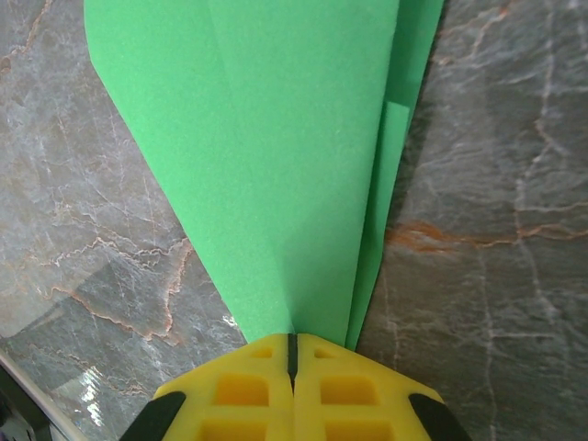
the spot at pixel x=79, y=163 or the folded green paper sheet located at x=276, y=165 farther away	spot at pixel x=79, y=163
extra camera distance the spot at pixel x=128, y=373 compared to the spot at pixel x=570, y=74 (cm)	10.8
real distance the folded green paper sheet located at x=276, y=165 to the spot at pixel x=128, y=373 (cm)	13.4
the spot at pixel x=237, y=225 depth from viewpoint (cm)	9.0
the spot at pixel x=137, y=209 camera depth (cm)	11.9
